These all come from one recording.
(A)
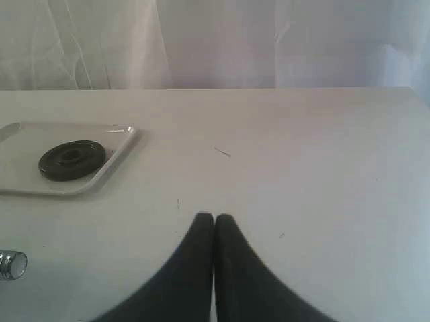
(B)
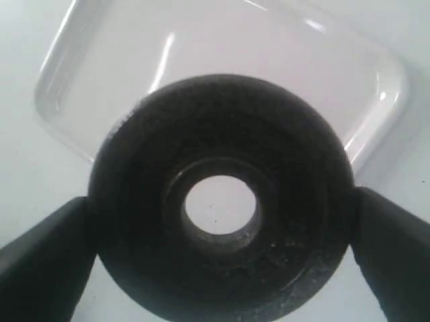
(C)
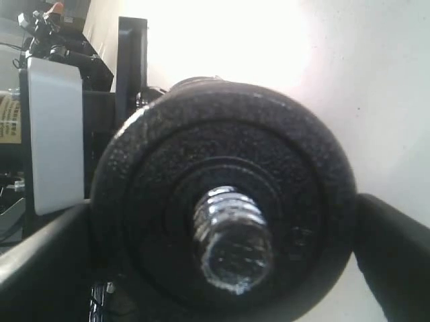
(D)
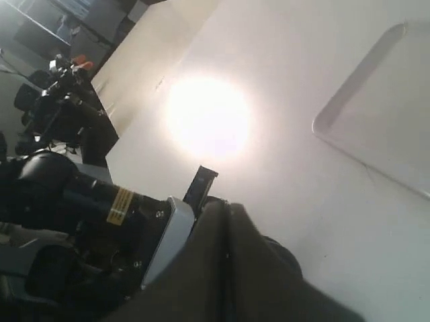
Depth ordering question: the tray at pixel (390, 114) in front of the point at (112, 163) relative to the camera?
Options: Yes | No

Yes

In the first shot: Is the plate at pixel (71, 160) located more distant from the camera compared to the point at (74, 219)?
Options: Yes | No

Yes

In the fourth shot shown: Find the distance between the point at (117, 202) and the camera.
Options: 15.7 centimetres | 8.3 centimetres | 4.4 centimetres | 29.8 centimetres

29.8 centimetres

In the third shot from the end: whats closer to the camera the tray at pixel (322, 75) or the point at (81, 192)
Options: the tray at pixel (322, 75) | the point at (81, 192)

the tray at pixel (322, 75)

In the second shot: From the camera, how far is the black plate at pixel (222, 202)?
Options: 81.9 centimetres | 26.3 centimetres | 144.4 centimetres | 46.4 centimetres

26.3 centimetres

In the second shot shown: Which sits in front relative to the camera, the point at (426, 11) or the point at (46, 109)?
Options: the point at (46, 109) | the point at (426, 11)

the point at (426, 11)

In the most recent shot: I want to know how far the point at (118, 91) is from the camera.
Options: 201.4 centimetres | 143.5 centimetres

143.5 centimetres

